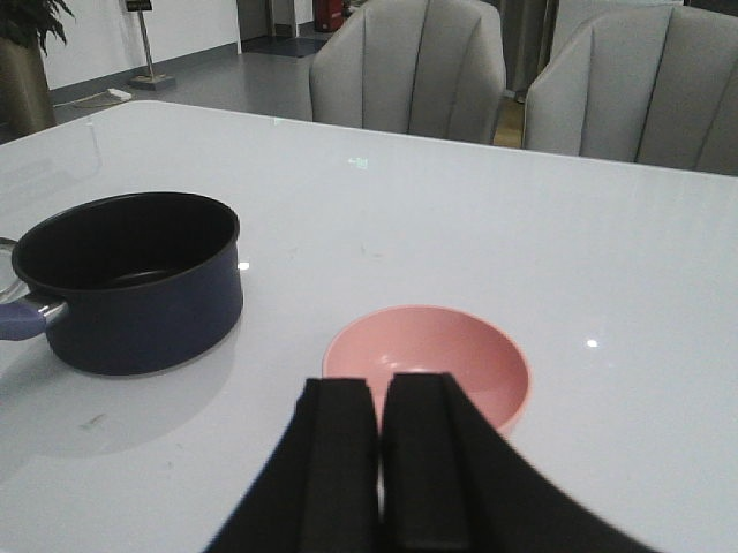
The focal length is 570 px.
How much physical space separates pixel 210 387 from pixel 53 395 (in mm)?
114

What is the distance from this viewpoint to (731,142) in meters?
1.069

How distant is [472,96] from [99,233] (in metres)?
0.954

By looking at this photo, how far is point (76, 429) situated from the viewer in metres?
0.397

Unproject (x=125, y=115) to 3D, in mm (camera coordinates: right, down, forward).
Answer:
(-434, -266, 1032)

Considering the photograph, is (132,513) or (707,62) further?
(707,62)

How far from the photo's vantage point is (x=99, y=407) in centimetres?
41.4

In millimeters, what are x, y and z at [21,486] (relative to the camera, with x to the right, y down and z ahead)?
(-214, 139, 356)

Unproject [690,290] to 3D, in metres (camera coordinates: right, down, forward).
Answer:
(0.311, 0.027, 0.549)

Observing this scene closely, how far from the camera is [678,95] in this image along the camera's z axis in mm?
1136

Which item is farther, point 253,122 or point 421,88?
point 421,88

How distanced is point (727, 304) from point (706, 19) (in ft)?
2.774

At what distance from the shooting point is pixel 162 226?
545mm

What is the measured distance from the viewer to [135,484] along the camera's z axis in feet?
1.174

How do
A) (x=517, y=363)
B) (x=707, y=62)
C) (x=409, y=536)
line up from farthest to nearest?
(x=707, y=62)
(x=517, y=363)
(x=409, y=536)

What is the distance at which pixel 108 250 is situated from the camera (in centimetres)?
52.6

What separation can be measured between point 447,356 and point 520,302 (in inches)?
5.60

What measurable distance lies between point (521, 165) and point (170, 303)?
1.907 feet

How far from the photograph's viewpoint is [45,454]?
37.7 cm

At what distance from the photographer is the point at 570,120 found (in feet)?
3.912

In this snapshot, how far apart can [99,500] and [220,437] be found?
0.080 m

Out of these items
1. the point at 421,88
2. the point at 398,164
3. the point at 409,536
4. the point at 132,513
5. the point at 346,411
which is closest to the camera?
the point at 409,536
